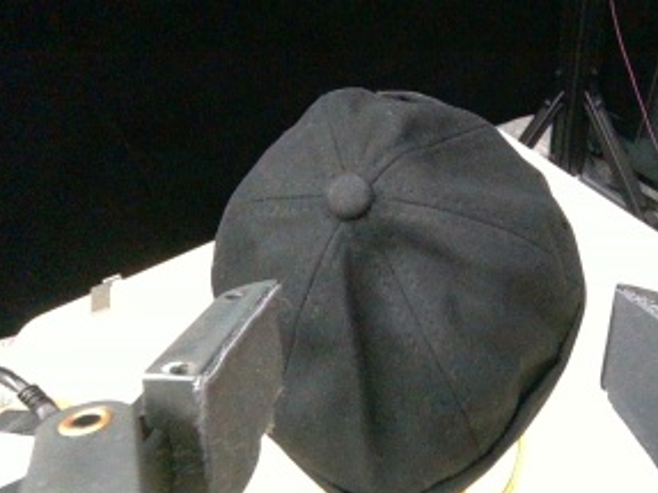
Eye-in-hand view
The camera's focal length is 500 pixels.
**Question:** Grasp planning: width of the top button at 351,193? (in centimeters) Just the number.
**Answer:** 1.6

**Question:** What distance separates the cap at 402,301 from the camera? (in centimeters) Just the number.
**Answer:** 17.7

